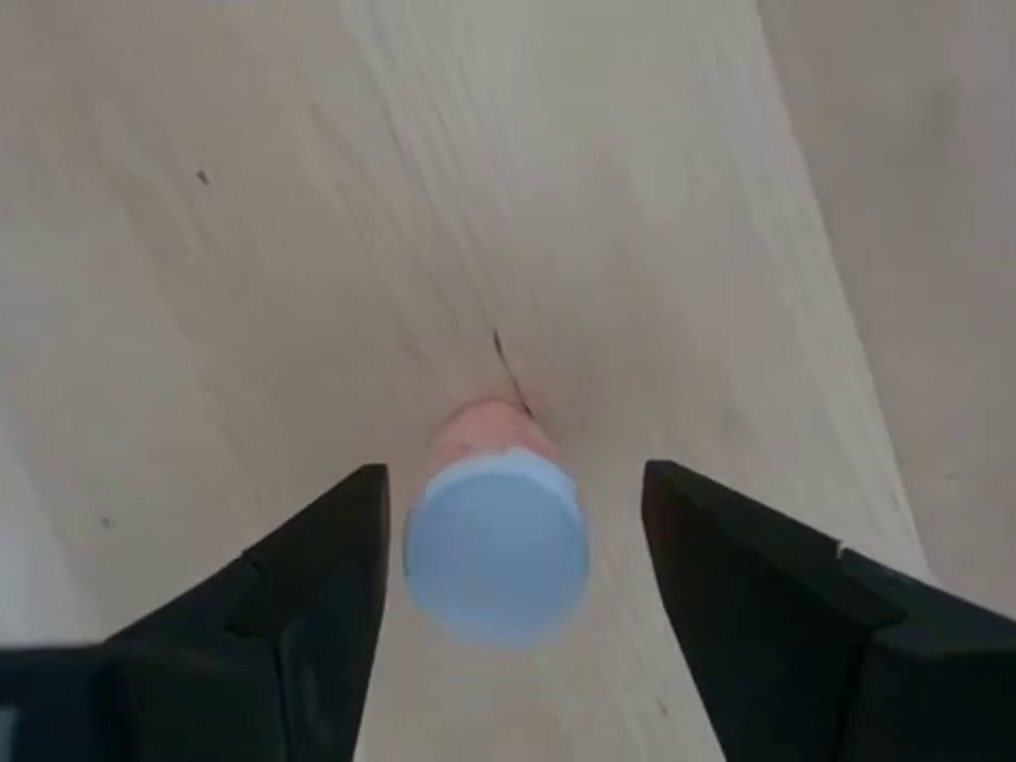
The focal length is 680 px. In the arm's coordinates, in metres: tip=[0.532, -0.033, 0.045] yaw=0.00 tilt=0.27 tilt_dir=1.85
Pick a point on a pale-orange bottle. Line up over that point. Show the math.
Pale-orange bottle: at (494, 540)
Spot straight below the gripper: (526, 486)
Error right in the image ≈ -0.005 m
Error up in the image ≈ -0.004 m
Image right, in the arm's axes = (cos(yaw), sin(yaw)) = (cos(0.00), sin(0.00)) = (1.000, 0.000)
Image up, in the arm's axes = (-sin(yaw), cos(yaw)) = (0.000, 1.000)
Move = error right × image right + error up × image up = -0.005 × (1.000, 0.000) + (-0.004) × (0.000, 1.000) = (-0.005, -0.004) m
Target = tip + move = (0.532, -0.033) + (-0.005, -0.004) = (0.527, -0.037) m
Distance to move = √((-0.005)² + (-0.004)²) = 0.006 m
Already lined up (within 0.02 m)? 0.006 < 0.02, so yes
